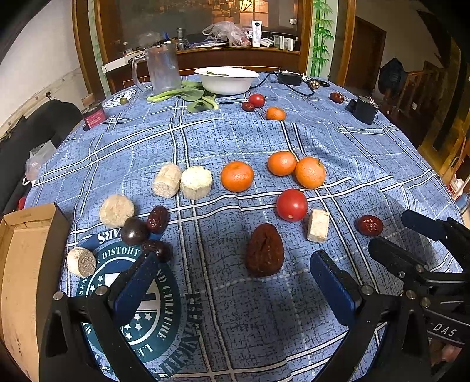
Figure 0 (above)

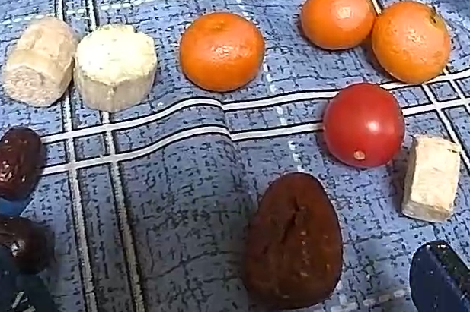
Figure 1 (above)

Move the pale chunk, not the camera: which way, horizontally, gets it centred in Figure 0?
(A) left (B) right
(A) left
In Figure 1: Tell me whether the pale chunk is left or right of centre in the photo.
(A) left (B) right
(B) right
